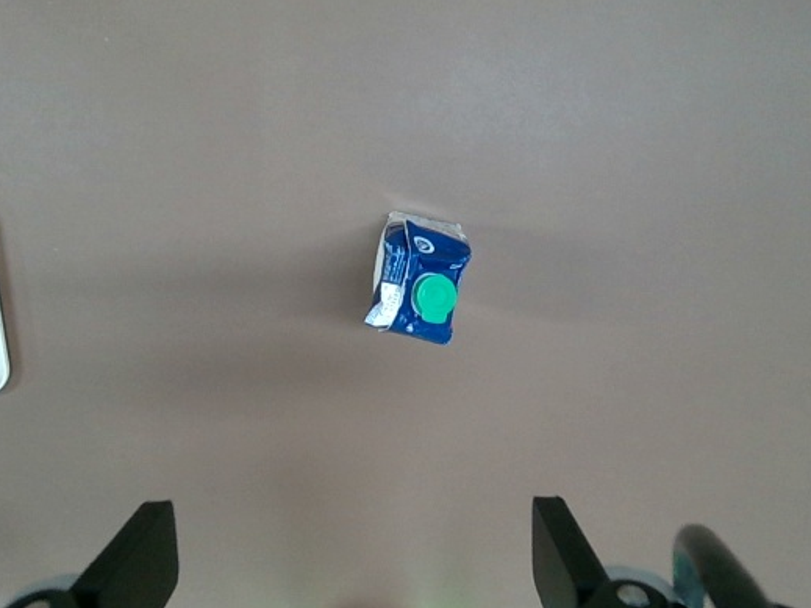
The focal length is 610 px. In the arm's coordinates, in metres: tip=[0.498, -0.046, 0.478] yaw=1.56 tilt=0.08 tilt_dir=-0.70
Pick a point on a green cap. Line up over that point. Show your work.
Green cap: at (433, 294)
Where the gripper would land: (395, 301)
Gap right in the image ≈ 0.028 m
Gap up in the image ≈ 0.005 m
Image right, in the arm's axes = (cos(yaw), sin(yaw)) = (cos(1.56), sin(1.56)) = (0.011, 1.000)
Image up, in the arm's axes = (-sin(yaw), cos(yaw)) = (-1.000, 0.011)
Move = gap right · image right + gap up · image up = 0.028 · (0.011, 1.000) + 0.005 · (-1.000, 0.011) = (-0.005, 0.028) m
Goal = tip + move = (0.498, -0.046) + (-0.005, 0.028) = (0.493, -0.018) m
Length of the move = √((-0.005)² + 0.028²) = 0.028 m
Lined up before the move (within 0.02 m)? 0.028 ≥ 0.02, so no
